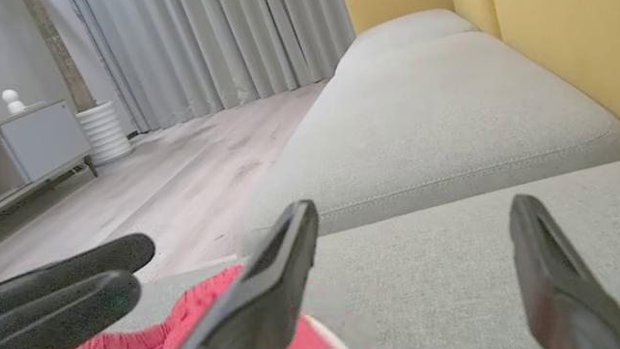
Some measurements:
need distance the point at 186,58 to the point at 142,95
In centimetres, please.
Straight line: 48.9 centimetres.
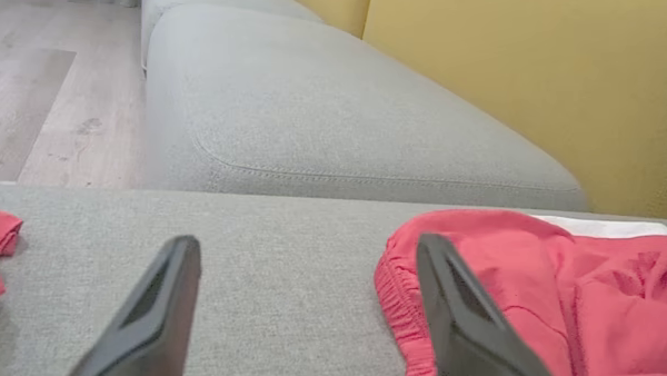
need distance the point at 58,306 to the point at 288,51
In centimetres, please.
Straight line: 82.5 centimetres.
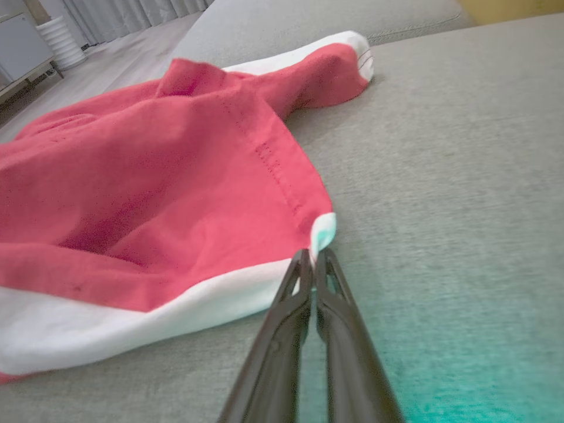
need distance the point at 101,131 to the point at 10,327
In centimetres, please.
Straight line: 8.9 centimetres.
